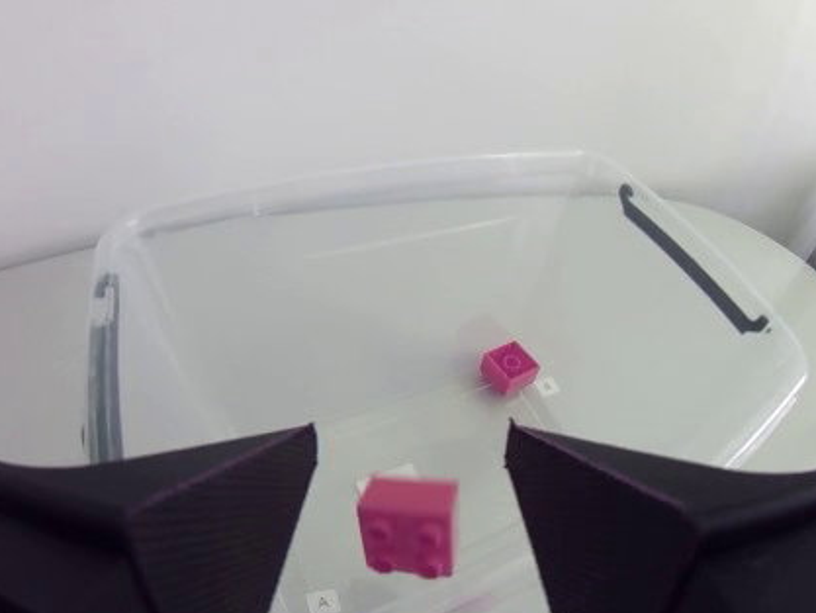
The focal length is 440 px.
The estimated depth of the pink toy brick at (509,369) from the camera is 325 mm.
